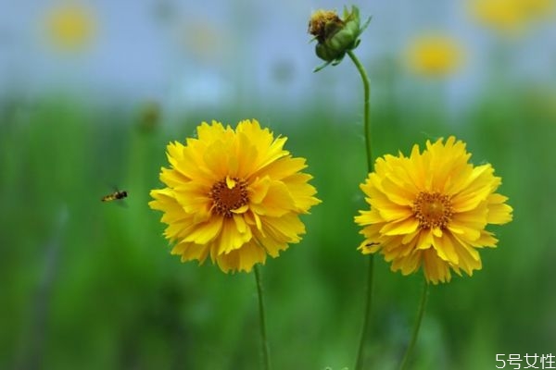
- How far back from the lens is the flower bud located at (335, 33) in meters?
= 0.484
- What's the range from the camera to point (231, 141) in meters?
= 0.470
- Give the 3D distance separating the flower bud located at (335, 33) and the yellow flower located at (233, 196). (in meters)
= 0.061
